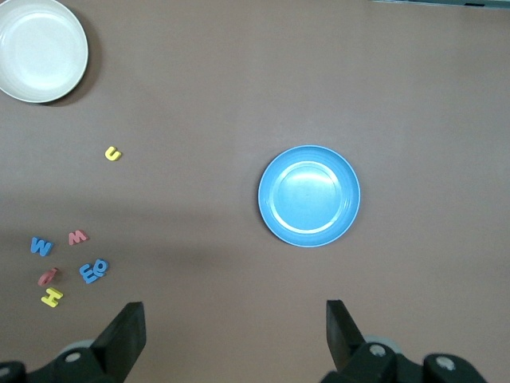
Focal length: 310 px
- What is the Euclidean distance between the blue plate at (308, 189) and the cream plate at (43, 39)? Answer in centimetres. Roughly is fine. Answer in a sentence.
- As the crow flies, the blue plate at (308, 189) to the cream plate at (43, 39) is 59 centimeters.
- Before I do anything, I need to know how wide the blue plate at (308, 189) is. Answer in centimetres. Roughly is fine. Answer in a sentence.
- The span of the blue plate at (308, 189) from edge to edge is 20 centimeters.
- please estimate depth for the cream plate at (43, 39)
Answer in centimetres. Roughly is fine. Answer in a sentence.
- In this image, the depth of the cream plate at (43, 39) is roughly 59 centimeters.
